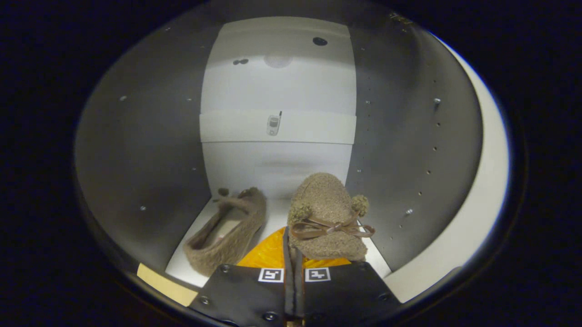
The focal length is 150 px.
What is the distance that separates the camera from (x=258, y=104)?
10.56 inches

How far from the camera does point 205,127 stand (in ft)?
0.89

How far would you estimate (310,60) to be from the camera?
0.781 ft

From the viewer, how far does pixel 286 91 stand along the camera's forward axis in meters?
0.26

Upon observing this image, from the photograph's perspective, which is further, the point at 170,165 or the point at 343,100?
the point at 343,100

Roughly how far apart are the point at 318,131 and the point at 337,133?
0.143 feet

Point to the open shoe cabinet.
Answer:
[136, 149]

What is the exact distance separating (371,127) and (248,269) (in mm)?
287

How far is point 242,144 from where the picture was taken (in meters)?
0.30

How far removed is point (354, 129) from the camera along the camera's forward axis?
0.30 metres

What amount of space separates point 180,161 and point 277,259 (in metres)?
0.25

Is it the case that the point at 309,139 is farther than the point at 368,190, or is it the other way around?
the point at 309,139

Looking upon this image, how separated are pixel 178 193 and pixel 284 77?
0.33 meters

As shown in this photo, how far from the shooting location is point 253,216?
212mm

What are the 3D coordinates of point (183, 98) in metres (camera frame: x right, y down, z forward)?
(-0.203, -0.149, 0.182)

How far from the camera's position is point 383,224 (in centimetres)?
19.5

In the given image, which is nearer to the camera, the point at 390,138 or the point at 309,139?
the point at 390,138

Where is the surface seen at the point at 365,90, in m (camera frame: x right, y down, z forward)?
(0.143, -0.185, 0.236)
